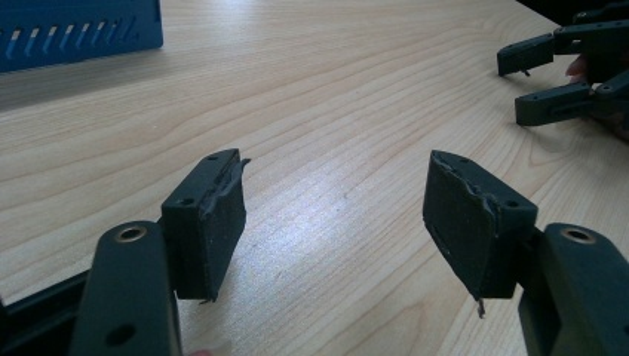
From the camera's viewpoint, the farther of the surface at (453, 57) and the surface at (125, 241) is the surface at (453, 57).
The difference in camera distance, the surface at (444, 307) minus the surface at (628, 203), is -8.2 cm.
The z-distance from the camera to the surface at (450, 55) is 28.4 cm.
